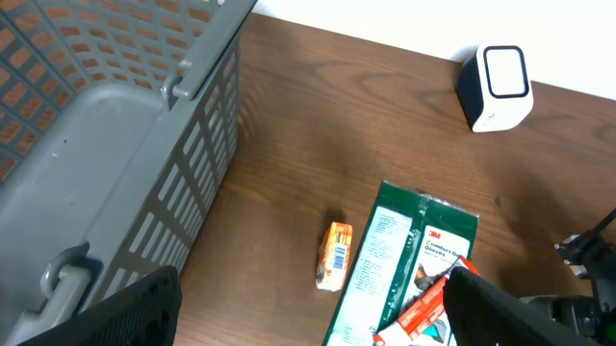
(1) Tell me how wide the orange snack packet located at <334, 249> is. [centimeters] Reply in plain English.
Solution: The estimated width of the orange snack packet located at <334, 249> is 3.4 cm.
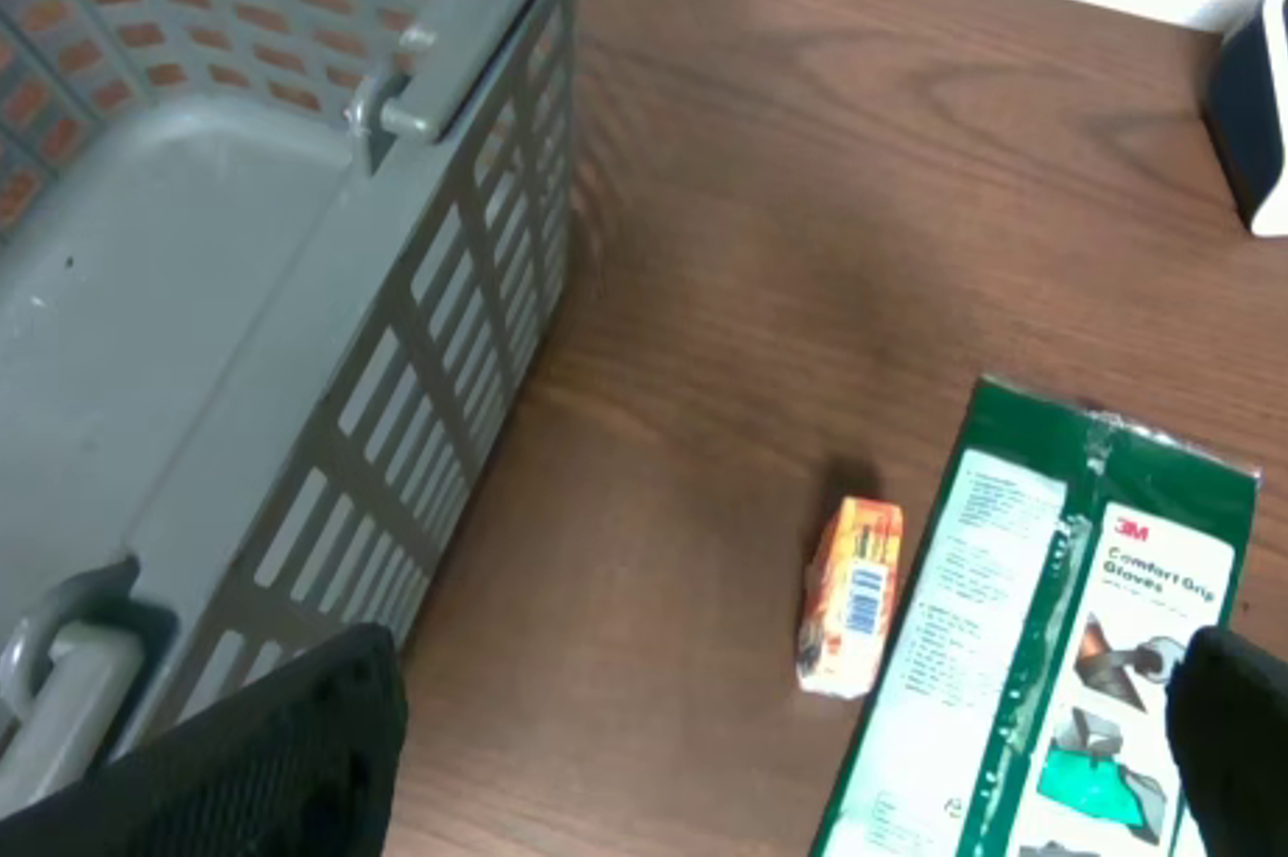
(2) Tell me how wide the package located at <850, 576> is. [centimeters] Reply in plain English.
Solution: The estimated width of the package located at <850, 576> is 3.4 cm.
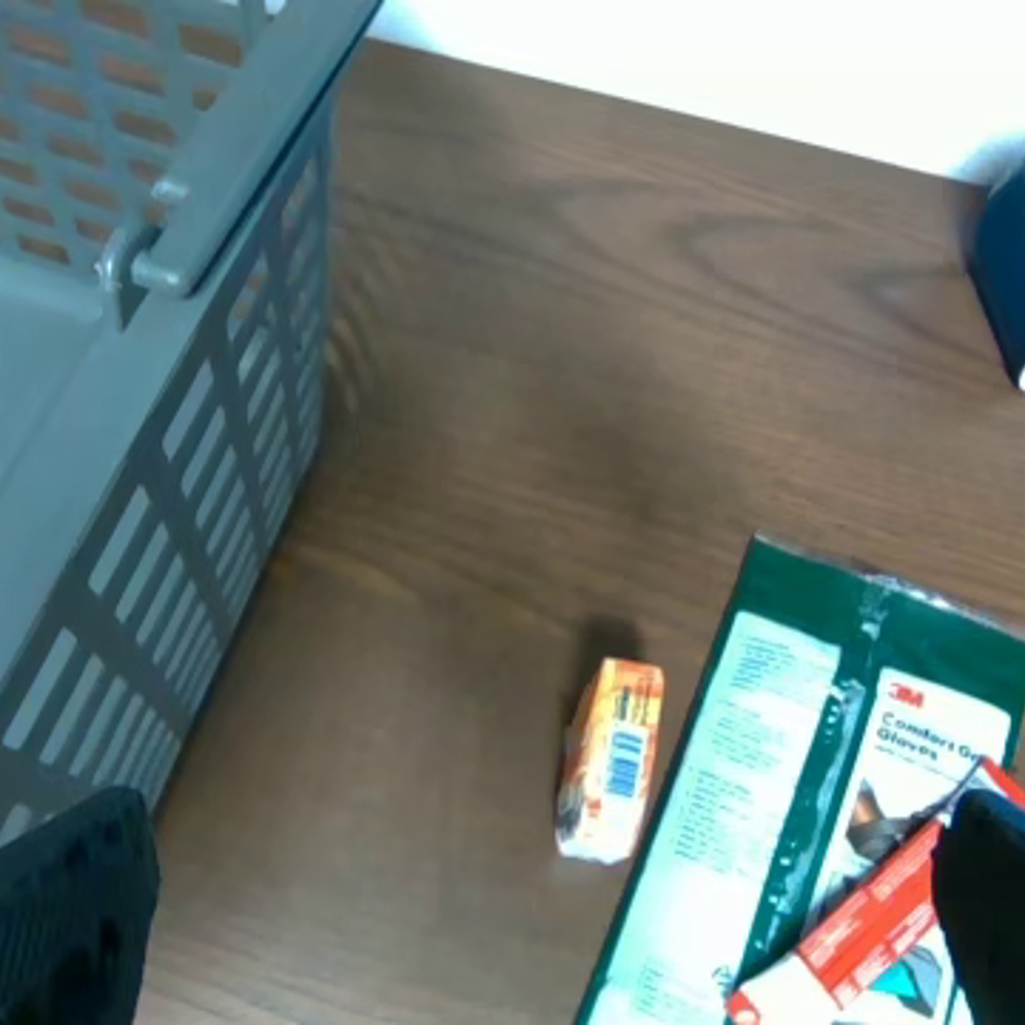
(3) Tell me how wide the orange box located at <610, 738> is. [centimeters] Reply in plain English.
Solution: The estimated width of the orange box located at <610, 738> is 3.5 cm.
